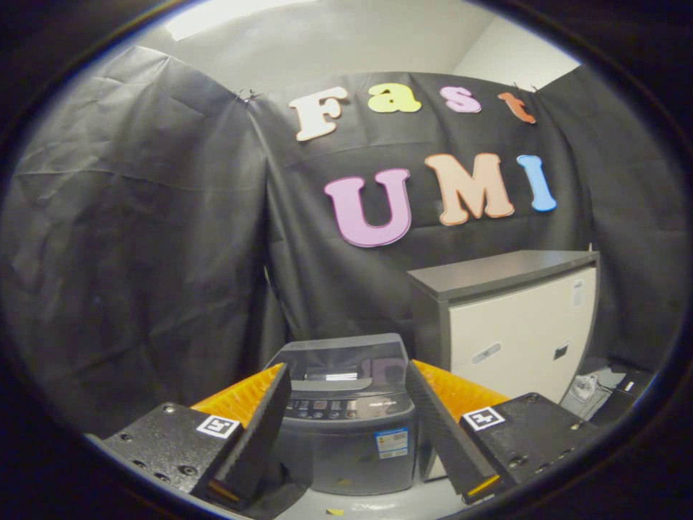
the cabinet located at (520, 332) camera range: 30cm.
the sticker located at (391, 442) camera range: 35cm.
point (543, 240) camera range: 68cm.
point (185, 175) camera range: 54cm.
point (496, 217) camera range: 70cm.
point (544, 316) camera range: 30cm.
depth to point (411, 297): 78cm.
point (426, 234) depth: 75cm.
